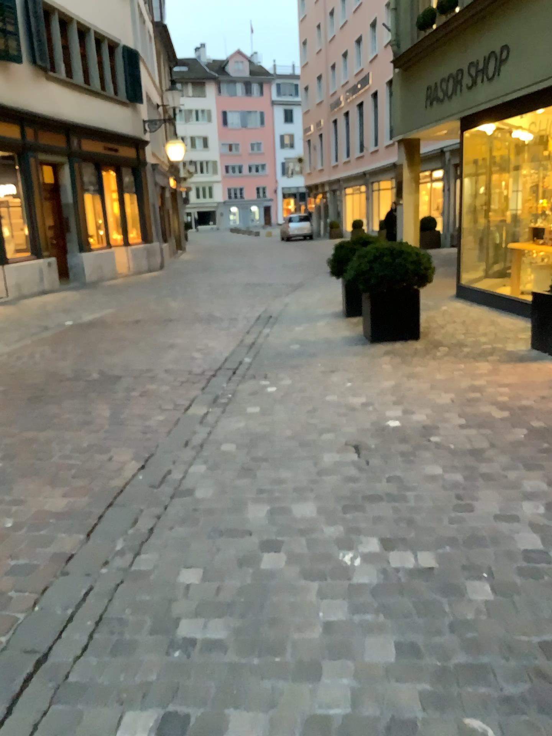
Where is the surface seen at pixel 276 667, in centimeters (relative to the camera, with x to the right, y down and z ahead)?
(0, 89, 179)

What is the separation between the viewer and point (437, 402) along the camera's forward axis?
13.4ft

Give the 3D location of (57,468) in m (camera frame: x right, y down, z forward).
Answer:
(-1.18, 0.59, 3.33)

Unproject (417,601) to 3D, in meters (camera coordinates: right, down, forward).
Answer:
(0.47, 0.80, 2.05)

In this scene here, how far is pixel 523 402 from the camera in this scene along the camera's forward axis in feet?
12.9

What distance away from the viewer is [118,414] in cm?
420

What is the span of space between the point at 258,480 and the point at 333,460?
44 cm

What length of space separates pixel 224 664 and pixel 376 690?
0.45 m

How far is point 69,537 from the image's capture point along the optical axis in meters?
2.60

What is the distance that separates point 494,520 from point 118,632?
1527 mm

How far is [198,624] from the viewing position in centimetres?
200

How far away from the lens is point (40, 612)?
211cm

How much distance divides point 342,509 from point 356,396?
167cm

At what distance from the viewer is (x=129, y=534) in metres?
2.61

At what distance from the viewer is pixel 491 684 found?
1.67 meters

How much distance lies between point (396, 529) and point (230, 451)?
4.09 ft

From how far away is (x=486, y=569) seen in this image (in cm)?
219

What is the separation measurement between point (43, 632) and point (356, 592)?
1.05 metres
